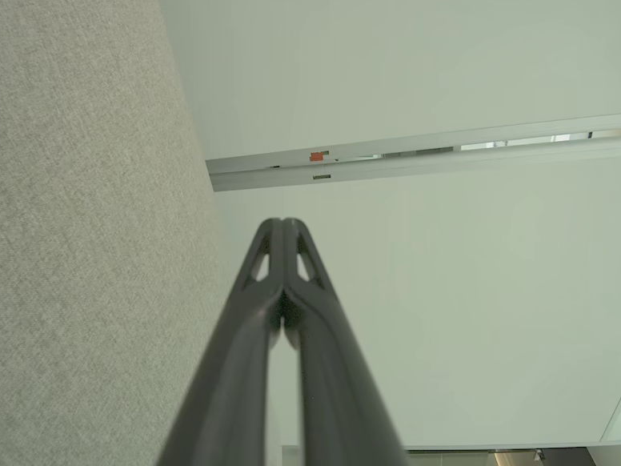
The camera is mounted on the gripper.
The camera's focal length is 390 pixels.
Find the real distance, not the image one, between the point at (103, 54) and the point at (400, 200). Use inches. About 26.4 inches.
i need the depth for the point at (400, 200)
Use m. About 0.824 meters.
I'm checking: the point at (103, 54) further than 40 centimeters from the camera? Nope.
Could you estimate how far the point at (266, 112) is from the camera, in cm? About 71.3 centimeters.
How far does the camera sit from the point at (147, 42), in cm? About 30.7 centimeters.
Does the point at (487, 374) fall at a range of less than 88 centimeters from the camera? Nope.
